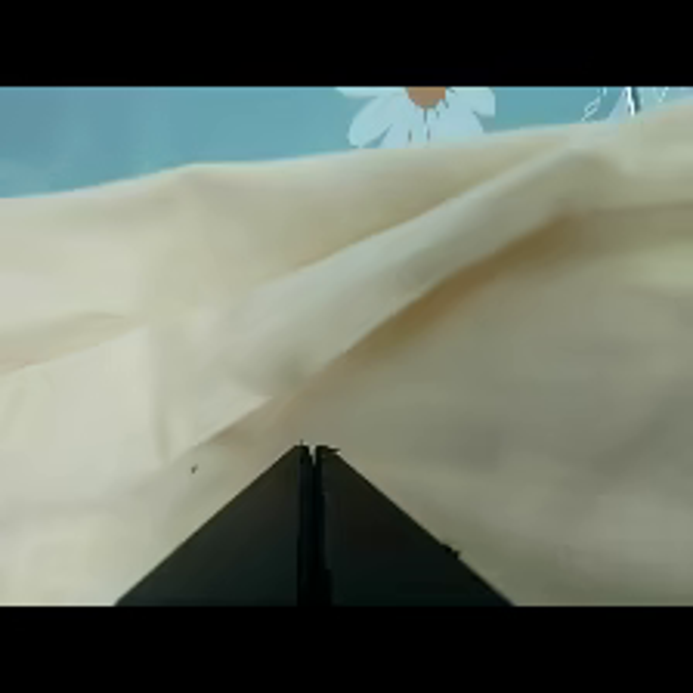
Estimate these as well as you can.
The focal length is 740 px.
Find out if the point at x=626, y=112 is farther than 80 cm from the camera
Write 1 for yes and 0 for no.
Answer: 0
